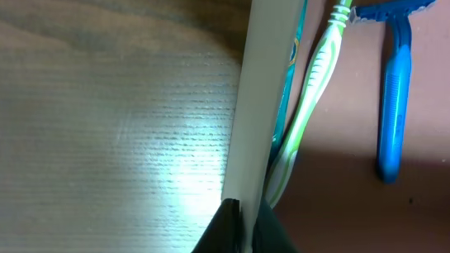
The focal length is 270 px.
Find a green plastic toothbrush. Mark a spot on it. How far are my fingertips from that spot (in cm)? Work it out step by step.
Where the fingertips would meet: at (236, 211), depth ≈ 9.5 cm
Green plastic toothbrush: at (324, 60), depth ≈ 14.7 cm
Ahead = object depth - fingertip depth = 14.7 - 9.5 = 5.2 cm
Right of the fingertips ≈ 4.8 cm
Down from the fingertips ≈ -6.4 cm
Distance = √(ahead² + right² + down²) = √(5.2² + 4.8² + (-6.4)²) = 9.5 cm
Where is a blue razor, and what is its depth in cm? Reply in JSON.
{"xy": [391, 11], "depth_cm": 13.9}
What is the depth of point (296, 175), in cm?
17.6
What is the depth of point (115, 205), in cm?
17.6
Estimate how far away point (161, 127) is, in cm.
15.9
